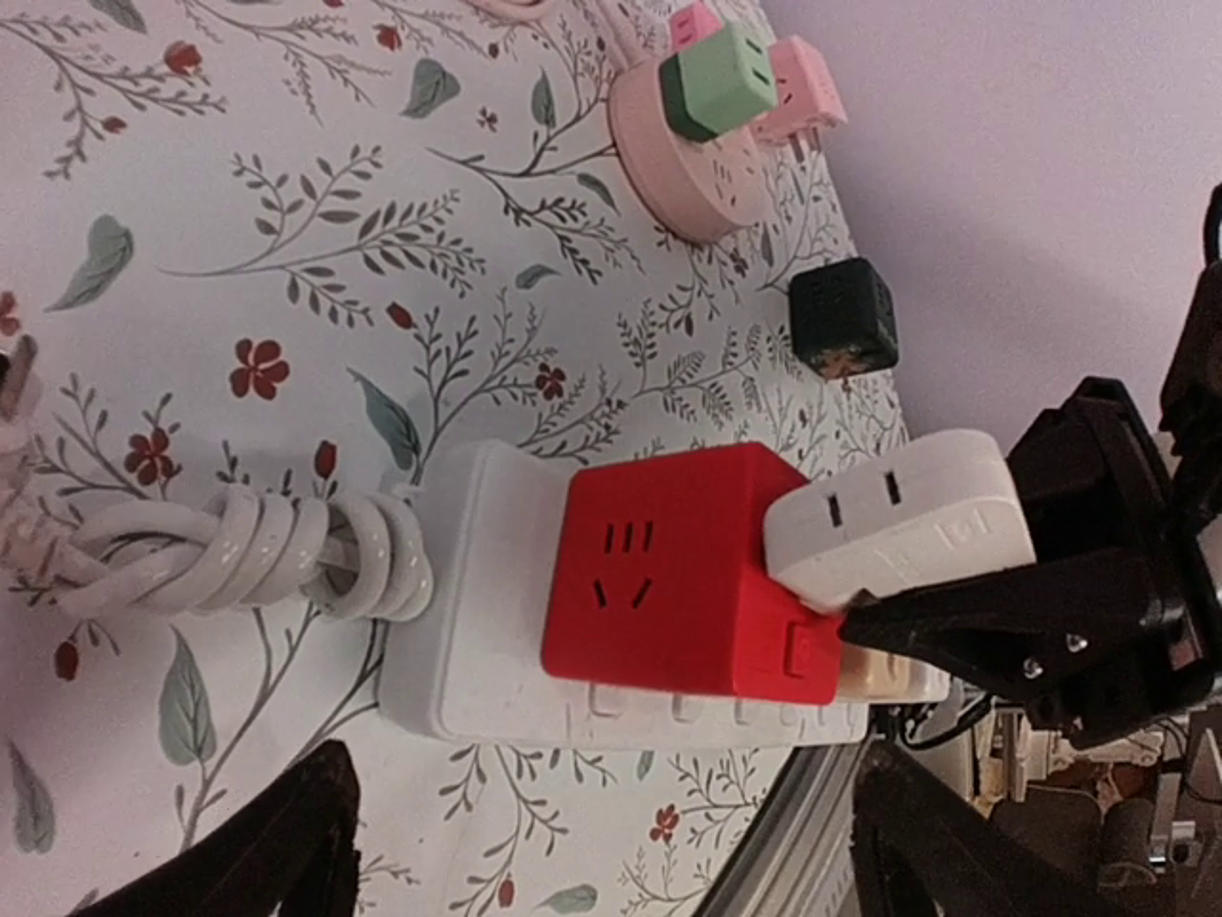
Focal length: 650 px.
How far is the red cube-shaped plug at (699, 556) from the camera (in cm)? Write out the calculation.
Real size ≈ 5.6 cm
Opposite edges: (688, 692), (708, 450)
Size in pixels = sqrt((708 - 688)^2 + (692 - 450)^2) = 243 px
Distance = focal length * real size / size in pixels = 650 * 5.6 / 243 = 15.0 cm
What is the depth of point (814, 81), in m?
0.362
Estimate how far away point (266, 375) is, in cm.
14.8
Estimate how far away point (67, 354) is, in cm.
10.9
